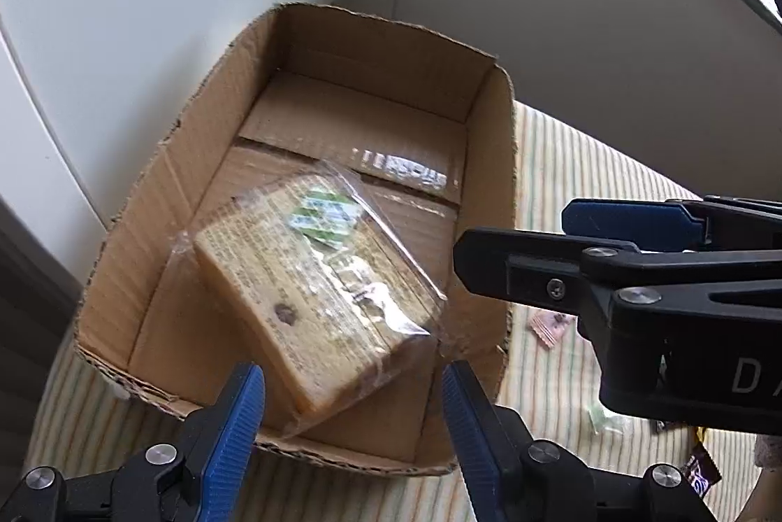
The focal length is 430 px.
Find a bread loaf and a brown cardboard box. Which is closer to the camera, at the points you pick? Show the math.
Bread loaf: at (334, 304), depth ≈ 18.9 cm
Brown cardboard box: at (404, 105), depth ≈ 30.5 cm
Compare the depths: 18.9 < 30.5
Closer: bread loaf
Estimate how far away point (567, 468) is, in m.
0.067
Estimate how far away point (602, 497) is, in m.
0.060
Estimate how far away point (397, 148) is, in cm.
28.4
